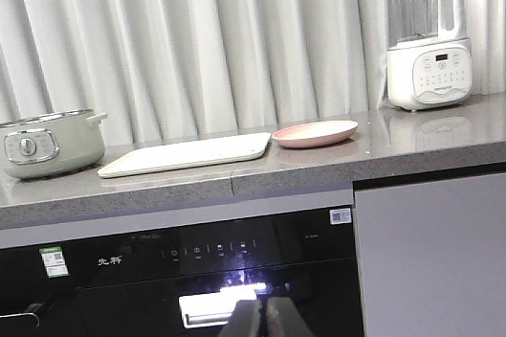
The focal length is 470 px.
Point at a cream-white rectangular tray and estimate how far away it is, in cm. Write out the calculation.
Pixel: (155, 163)
Edge pixels: (107, 165), (266, 144)
Size in the image = sqrt((266 - 107)**2 + (165 - 144)**2) = 160 px
True size ~ 38.6 cm
Distance = focal length * true size / size in the image = 470 * 38.6 / 160 = 113.4 cm
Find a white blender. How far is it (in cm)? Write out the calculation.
Pixel: (429, 47)
Edge pixels: (386, 55), (470, 55)
Size in the image = 470 - 386 = 84 px
True size ~ 20.9 cm
Distance = focal length * true size / size in the image = 470 * 20.9 / 84 = 116.9 cm
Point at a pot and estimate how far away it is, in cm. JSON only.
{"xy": [49, 144], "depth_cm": 110.0}
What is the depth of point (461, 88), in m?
1.23
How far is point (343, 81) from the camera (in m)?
1.45
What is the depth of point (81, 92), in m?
1.53
